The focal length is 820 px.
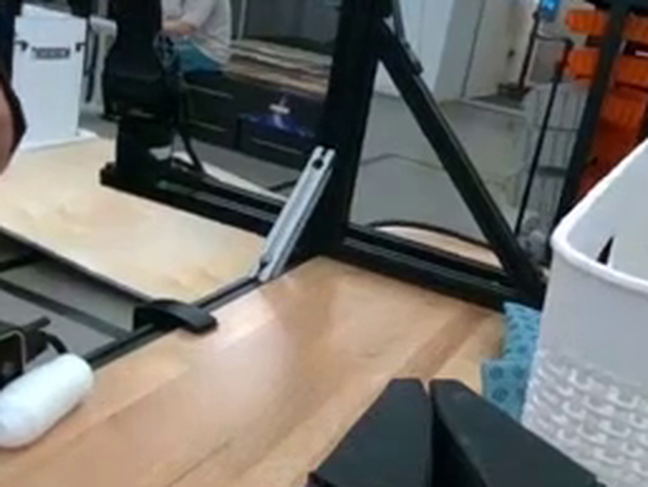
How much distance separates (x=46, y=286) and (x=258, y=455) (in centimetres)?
217.4

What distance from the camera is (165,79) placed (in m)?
0.839

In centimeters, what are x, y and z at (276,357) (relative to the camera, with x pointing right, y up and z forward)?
(-3.5, -8.2, 59.1)

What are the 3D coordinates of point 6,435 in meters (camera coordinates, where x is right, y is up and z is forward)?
(-0.171, -0.103, 0.438)

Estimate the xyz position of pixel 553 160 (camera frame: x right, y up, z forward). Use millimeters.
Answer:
(718, 259, 2552)

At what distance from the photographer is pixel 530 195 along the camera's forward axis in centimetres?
256.4

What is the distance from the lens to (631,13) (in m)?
2.344

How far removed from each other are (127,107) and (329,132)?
235 millimetres

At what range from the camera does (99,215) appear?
9.153 feet

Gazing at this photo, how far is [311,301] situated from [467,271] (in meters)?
0.181

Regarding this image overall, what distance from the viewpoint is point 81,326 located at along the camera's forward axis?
227.6 cm

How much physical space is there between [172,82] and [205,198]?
12.4cm

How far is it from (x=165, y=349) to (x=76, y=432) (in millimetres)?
119

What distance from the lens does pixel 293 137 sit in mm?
3582

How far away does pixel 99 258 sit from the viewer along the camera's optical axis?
2451 millimetres

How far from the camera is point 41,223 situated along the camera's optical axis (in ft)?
8.659

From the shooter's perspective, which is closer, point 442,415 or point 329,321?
point 442,415

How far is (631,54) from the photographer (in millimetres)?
2357

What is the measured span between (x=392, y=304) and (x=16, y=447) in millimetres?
361
